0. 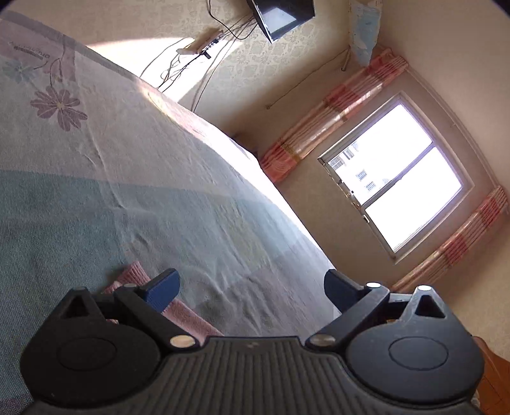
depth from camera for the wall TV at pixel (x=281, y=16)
approximately 1.13 m
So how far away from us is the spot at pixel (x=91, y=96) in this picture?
approximately 0.27 m
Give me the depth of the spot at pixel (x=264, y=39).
approximately 1.36 m
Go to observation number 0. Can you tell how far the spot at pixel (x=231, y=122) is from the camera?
approximately 2.12 m
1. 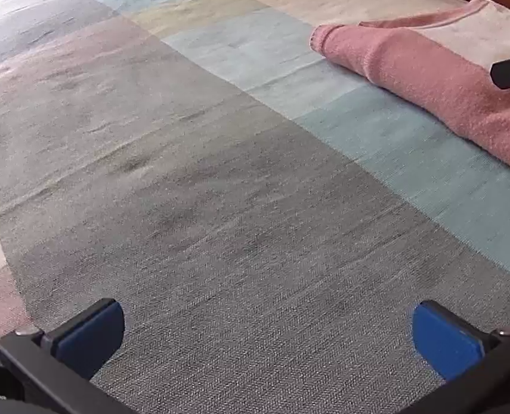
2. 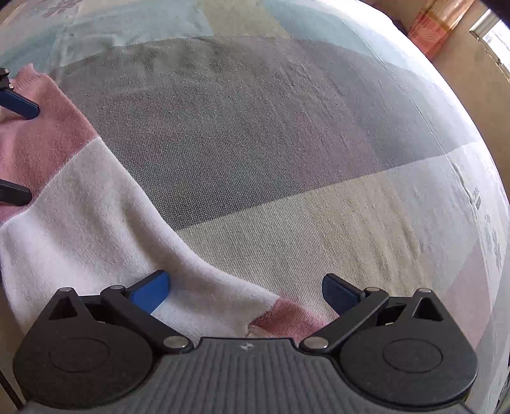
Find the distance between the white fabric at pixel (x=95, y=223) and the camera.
approximately 0.14 m
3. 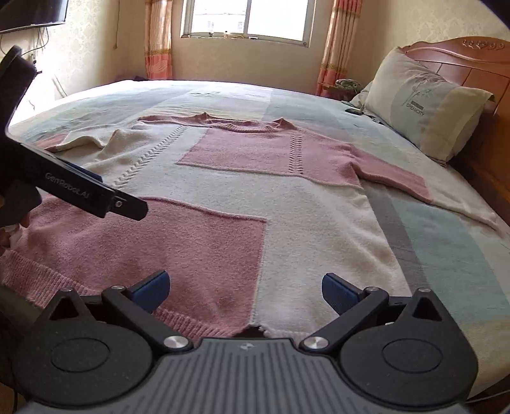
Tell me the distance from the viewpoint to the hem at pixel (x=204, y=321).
approximately 0.15 m
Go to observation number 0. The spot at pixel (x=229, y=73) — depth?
approximately 1.50 m
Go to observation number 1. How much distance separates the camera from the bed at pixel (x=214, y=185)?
approximately 0.31 m
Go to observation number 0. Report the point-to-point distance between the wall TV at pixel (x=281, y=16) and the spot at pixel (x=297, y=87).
approximately 1.10 m
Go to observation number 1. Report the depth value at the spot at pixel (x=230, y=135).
approximately 0.35 m
